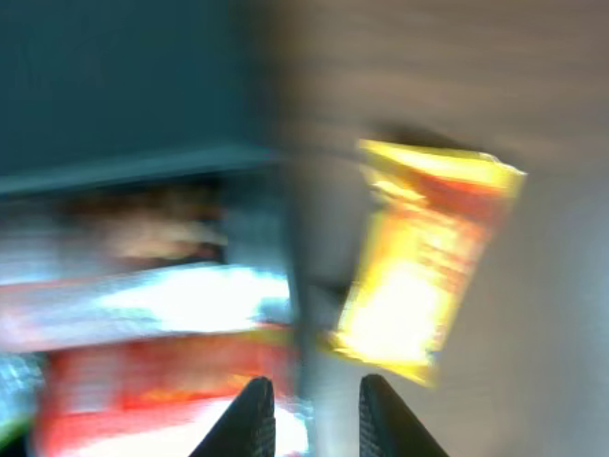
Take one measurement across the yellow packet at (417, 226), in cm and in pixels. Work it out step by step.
Physical size ≈ 11.1 cm
Edge pixels: (368, 361), (447, 148)
Apparent size = √((447 − 368)² + (361 − 148)²) = 227 px
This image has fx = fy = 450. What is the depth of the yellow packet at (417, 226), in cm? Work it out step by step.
Depth = focal length × physical size ÷ apparent size = 450 × 11.1 ÷ 227 = 22.0 cm
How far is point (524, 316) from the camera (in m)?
0.263
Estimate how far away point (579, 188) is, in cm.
23.2
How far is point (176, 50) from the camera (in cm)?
12.6
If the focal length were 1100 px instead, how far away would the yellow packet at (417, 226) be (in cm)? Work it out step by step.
Depth = focal length × physical size ÷ apparent size = 1100 × 11.1 ÷ 227 = 53.8 cm
